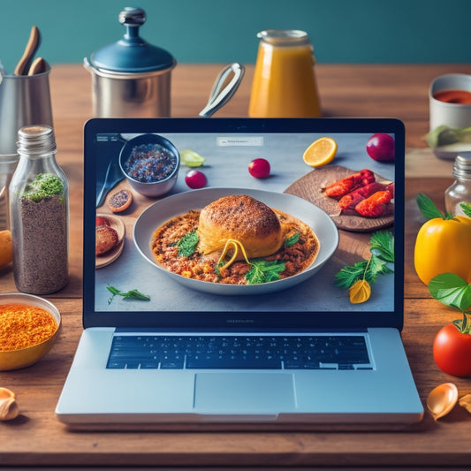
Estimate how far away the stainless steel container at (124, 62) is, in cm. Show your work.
Opposite edges: (129, 6), (129, 117)
True size across the view ≈ 23.0 cm
Size in pixels = 117 − 6 = 111 px
Focal length ≈ 680 px
Depth = focal length × true size ÷ size in pixels = 680 × 23.0 ÷ 111 = 140.9 cm
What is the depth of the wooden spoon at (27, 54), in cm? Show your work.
Opposite edges: (38, 28), (18, 75)
True size across the view ≈ 10.6 cm
Size in pixels = √((38 − 18)² + (75 − 28)²) = 51 px
Depth = focal length × true size ÷ size in pixels = 680 × 10.6 ÷ 51 = 141.3 cm
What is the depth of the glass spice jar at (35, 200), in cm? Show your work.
Opposite edges: (38, 126), (38, 295)
True size across the view ≈ 27.2 cm
Size in pixels = 295 − 126 = 169 px
Depth = focal length × true size ÷ size in pixels = 680 × 27.2 ÷ 169 = 109.4 cm
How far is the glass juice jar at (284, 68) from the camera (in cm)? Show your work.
Opposite edges: (284, 29), (284, 117)
True size across the view ≈ 20.1 cm
Size in pixels = 117 − 29 = 88 px
Depth = focal length × true size ÷ size in pixels = 680 × 20.1 ÷ 88 = 155.3 cm
